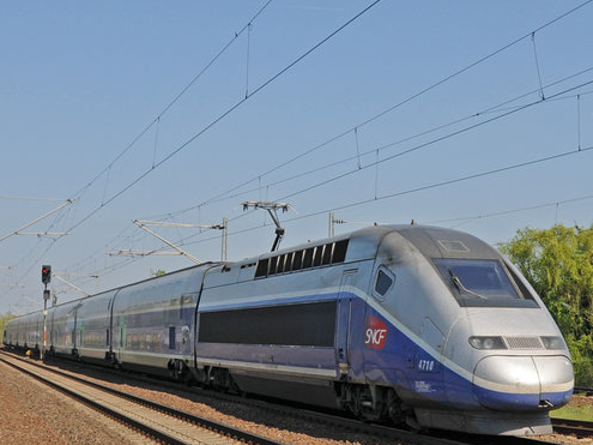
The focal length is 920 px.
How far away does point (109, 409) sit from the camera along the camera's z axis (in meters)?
23.0

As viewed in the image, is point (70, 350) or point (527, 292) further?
point (70, 350)

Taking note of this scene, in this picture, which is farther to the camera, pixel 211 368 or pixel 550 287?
pixel 550 287

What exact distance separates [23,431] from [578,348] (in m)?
30.7

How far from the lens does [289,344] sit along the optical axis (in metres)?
20.6

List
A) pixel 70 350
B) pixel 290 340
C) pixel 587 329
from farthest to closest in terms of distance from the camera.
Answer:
1. pixel 70 350
2. pixel 587 329
3. pixel 290 340

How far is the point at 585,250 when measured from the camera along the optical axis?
51.4 metres

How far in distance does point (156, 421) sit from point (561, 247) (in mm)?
34713

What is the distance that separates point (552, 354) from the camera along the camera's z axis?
14.2 metres

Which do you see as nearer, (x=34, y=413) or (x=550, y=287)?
(x=34, y=413)

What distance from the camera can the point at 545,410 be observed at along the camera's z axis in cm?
1423

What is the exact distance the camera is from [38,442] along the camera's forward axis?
56.1ft

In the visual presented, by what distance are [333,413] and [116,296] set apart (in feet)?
80.5

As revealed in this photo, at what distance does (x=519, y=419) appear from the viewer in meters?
14.4

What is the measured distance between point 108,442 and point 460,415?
6590 mm

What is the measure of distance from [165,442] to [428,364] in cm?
518

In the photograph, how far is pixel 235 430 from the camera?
17.2 metres

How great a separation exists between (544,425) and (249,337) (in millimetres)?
10608

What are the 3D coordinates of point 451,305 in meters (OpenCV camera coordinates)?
(2.45, 1.32, 14.40)

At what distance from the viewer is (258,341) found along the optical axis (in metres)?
22.9

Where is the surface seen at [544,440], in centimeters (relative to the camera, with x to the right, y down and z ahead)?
(426, 376, 1543)

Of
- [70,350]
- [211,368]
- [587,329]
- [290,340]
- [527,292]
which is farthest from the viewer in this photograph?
[70,350]

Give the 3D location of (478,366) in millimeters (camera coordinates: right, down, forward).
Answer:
(2759, 2184, 13709)
